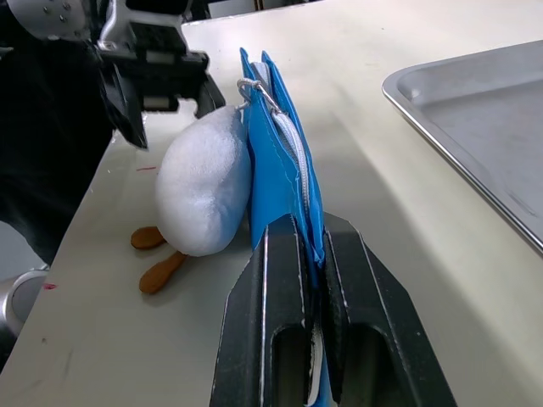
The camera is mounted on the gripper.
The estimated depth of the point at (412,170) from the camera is 218 mm.
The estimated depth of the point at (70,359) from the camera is 151 mm.
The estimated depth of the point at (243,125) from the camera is 176 mm.
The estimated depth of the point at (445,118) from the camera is 261 mm.
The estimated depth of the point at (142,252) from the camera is 196 mm.
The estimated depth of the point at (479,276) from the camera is 152 mm.
